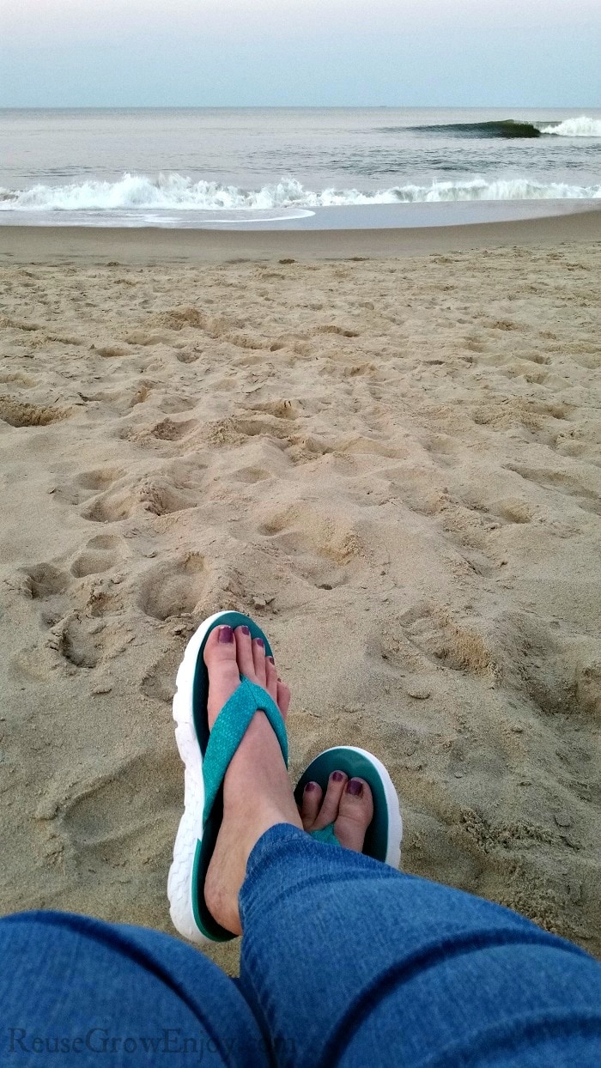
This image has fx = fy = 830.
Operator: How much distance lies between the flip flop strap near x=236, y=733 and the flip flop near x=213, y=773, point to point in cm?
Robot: 4.6 centimeters
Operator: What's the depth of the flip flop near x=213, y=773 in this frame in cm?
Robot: 61.4 centimeters
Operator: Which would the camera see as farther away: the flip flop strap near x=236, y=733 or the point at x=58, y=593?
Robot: The point at x=58, y=593
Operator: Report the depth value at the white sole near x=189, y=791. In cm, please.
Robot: 60.2 centimeters
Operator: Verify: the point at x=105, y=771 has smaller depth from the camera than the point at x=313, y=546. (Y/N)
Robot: Y
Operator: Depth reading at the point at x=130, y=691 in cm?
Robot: 68.4 centimeters
